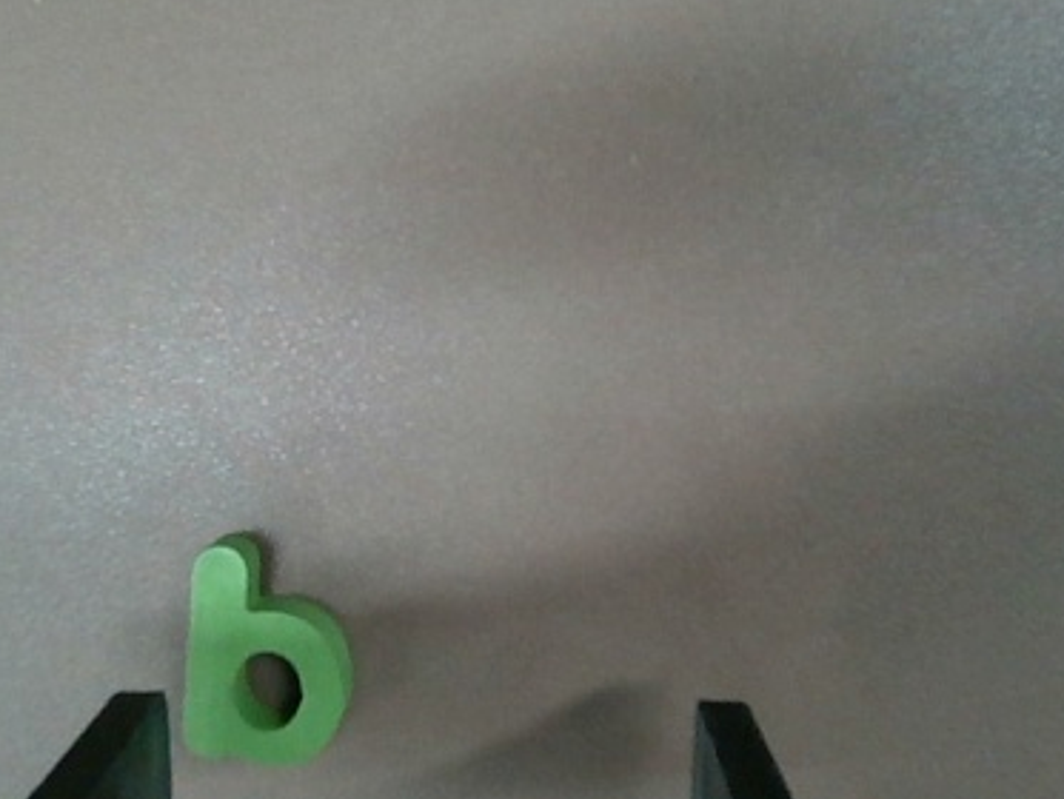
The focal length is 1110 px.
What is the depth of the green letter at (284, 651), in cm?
16.6
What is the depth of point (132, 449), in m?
0.17
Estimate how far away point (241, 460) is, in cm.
17.0
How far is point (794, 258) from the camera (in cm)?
16.3
